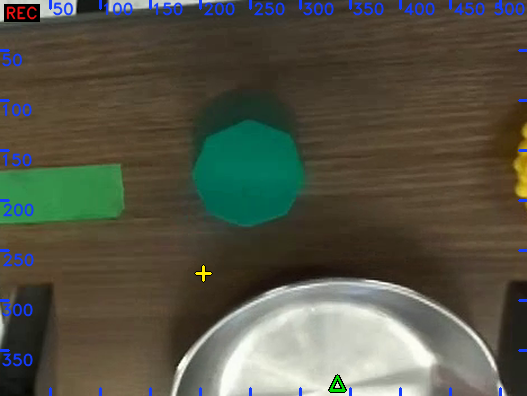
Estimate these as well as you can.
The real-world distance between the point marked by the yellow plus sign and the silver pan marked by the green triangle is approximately 8 cm.
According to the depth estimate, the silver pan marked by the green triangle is 36 cm from the camera.
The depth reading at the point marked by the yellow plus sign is 35 cm.
